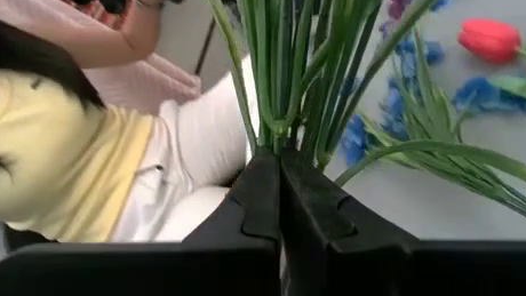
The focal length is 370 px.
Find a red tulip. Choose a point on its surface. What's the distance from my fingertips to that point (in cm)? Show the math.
Where the fingertips would meet: pixel (278, 166), depth ≈ 10.9 cm
Red tulip: pixel (489, 37), depth ≈ 29.5 cm
Forward = object depth − fingertip depth = 29.5 − 10.9 = 18.6 cm
Right of the fingertips ≈ 18.9 cm
Down from the fingertips ≈ -7.2 cm
Total distance = √(forward² + right² + down²) = √(18.6² + 18.9² + (-7.2)²) = 27.5 cm
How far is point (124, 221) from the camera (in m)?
0.679
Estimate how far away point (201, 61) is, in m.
2.696
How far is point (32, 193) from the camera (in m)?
0.603
